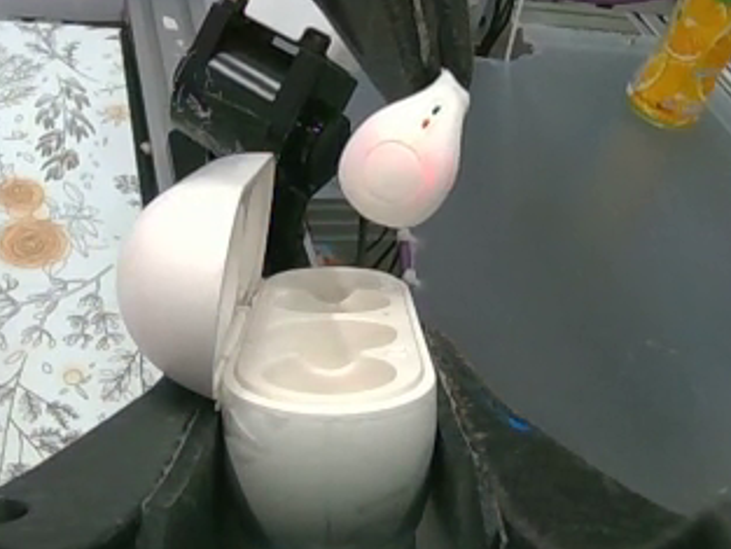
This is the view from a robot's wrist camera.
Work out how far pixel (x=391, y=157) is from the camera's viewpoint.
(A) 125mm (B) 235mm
(A)

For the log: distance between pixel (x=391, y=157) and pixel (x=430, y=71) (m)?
0.018m

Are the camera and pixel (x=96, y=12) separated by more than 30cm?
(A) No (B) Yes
(B)

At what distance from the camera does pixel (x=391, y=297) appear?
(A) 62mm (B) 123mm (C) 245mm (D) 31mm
(B)

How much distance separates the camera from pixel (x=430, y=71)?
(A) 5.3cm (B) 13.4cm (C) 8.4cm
(B)

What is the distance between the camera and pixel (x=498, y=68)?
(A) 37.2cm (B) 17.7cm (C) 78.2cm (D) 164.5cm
(C)

